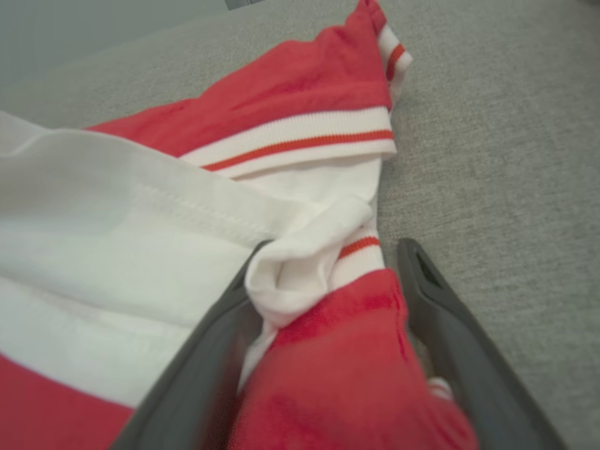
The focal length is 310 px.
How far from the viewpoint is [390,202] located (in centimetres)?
10.4

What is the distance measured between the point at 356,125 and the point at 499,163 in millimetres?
50

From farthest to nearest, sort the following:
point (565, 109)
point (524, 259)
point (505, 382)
1. point (565, 109)
2. point (524, 259)
3. point (505, 382)

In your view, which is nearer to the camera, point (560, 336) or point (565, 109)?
point (560, 336)

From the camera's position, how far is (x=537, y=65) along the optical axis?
119mm

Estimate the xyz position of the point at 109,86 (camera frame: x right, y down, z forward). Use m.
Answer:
(-0.138, -0.100, 0.231)

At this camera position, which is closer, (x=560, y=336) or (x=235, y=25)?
(x=560, y=336)

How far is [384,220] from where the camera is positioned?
0.332 feet

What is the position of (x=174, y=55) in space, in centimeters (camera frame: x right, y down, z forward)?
(-9.3, -12.6, 23.4)

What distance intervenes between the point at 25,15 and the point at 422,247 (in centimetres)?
83.0

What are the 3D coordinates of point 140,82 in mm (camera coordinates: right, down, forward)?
(-110, -100, 221)

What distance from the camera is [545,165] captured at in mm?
94

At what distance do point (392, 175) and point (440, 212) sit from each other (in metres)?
0.023

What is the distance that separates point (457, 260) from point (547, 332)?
0.091ft

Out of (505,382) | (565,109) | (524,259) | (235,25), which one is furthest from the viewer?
(235,25)

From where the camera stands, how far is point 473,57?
13.3 cm

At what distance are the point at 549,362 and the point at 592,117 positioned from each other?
0.089 metres

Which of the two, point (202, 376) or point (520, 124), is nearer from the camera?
point (202, 376)

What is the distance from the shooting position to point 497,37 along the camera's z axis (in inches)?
5.40

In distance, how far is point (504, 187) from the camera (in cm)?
9.4

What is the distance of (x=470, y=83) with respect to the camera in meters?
0.124

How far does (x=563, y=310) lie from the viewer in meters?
0.072
